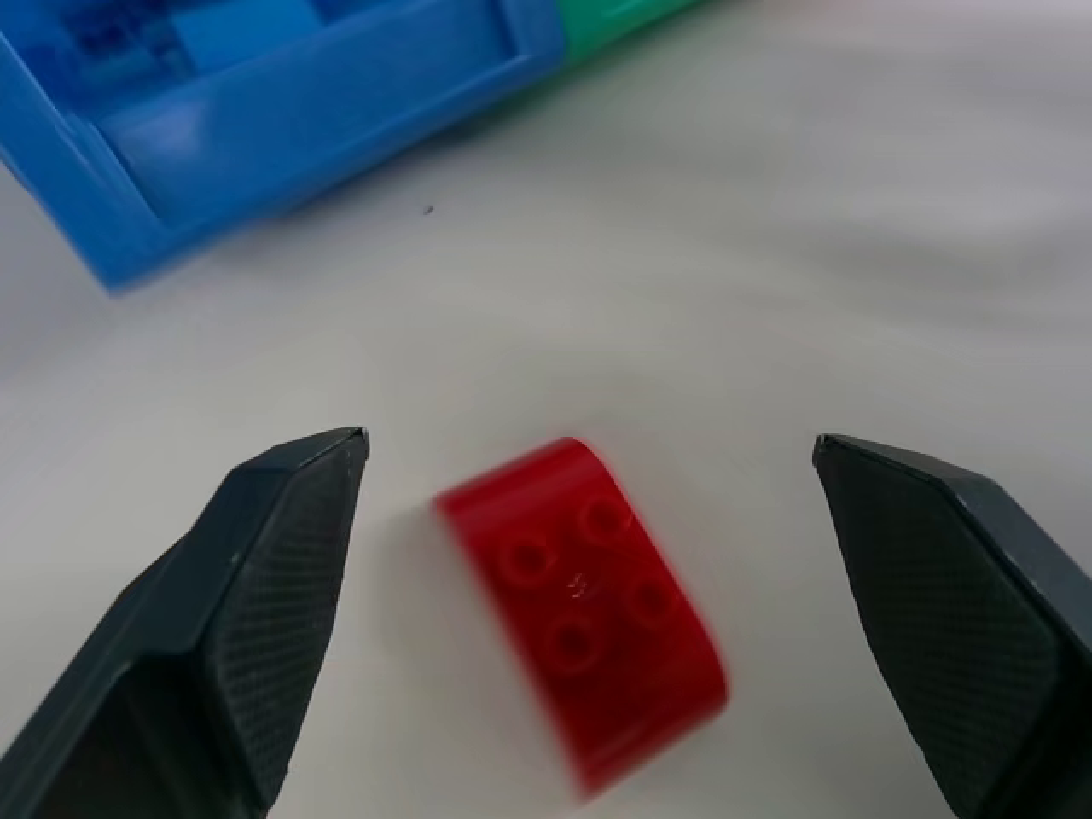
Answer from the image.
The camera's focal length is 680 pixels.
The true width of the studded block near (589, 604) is 1.1 inches.
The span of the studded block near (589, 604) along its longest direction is 2.2 inches.
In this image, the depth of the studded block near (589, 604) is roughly 4.4 inches.
